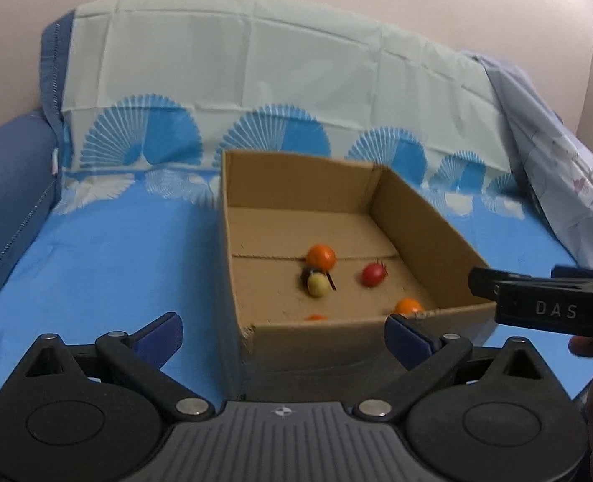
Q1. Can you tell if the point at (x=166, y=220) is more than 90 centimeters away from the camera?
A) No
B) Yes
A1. A) No

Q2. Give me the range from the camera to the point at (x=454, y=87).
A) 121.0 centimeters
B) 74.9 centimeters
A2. B) 74.9 centimeters

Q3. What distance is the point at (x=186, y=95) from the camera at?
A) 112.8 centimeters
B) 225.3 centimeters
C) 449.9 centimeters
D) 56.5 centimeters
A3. D) 56.5 centimeters

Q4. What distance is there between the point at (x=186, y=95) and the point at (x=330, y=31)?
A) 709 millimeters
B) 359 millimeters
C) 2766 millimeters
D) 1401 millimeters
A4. B) 359 millimeters

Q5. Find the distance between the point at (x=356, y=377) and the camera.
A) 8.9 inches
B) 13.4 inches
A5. A) 8.9 inches

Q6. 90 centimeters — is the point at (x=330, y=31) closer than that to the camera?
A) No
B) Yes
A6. B) Yes

